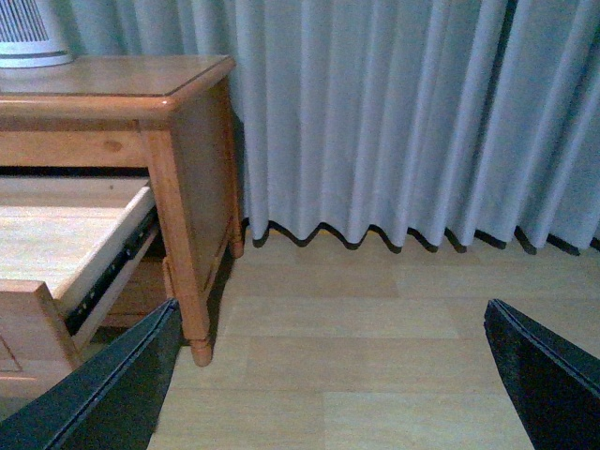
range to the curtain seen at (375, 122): 89 centimeters
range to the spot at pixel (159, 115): 45 centimeters
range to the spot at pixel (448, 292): 92 centimeters
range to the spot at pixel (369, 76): 82 centimeters
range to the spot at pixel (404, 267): 100 centimeters
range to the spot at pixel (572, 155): 88 centimeters
